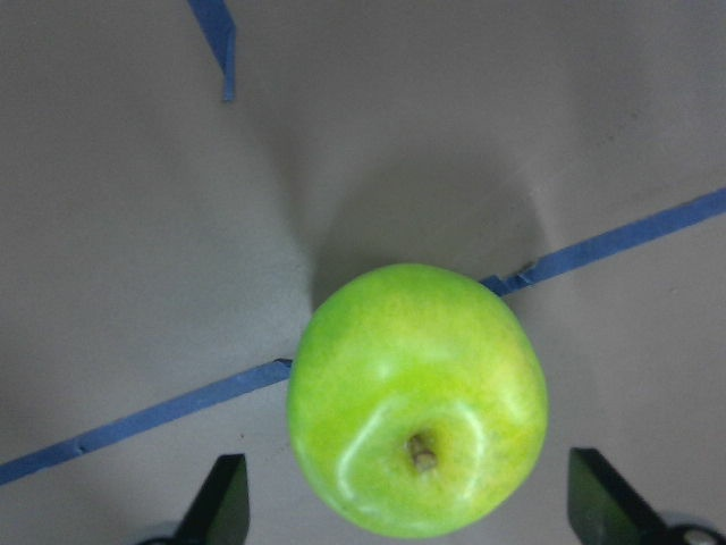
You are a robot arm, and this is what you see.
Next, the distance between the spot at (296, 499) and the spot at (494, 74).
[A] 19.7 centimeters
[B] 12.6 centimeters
A

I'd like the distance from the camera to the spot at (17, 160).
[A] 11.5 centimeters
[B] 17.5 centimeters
B

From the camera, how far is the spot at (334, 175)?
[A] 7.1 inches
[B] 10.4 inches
A

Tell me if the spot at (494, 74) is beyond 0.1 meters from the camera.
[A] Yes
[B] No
A

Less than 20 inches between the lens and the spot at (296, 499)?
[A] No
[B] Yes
B

